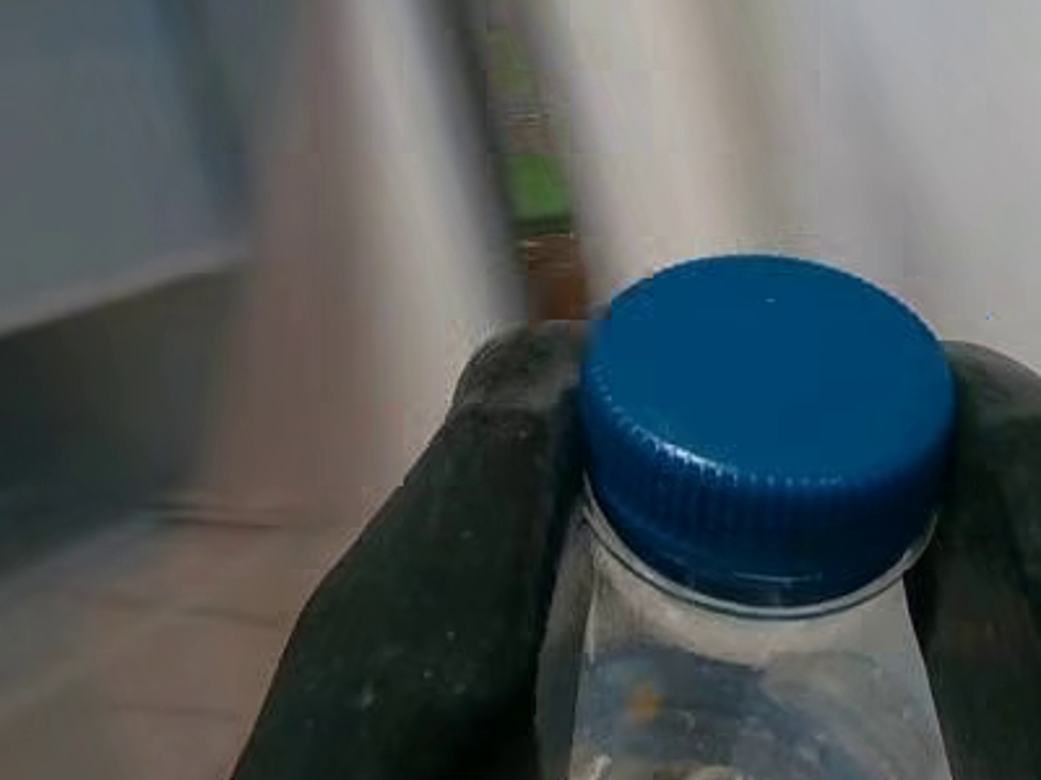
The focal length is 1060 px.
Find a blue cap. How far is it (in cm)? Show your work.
Location: (766, 401)
Edge pixels: (581, 394), (941, 466)
Size in the image = sqrt((941 - 581)**2 + (466 - 394)**2) = 367 px
Actual size ~ 2.6 cm
Depth = focal length * actual size / size in the image = 1060 * 2.6 / 367 = 7.5 cm
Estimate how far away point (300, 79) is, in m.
0.37
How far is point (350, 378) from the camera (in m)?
0.40
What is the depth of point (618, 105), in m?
0.29
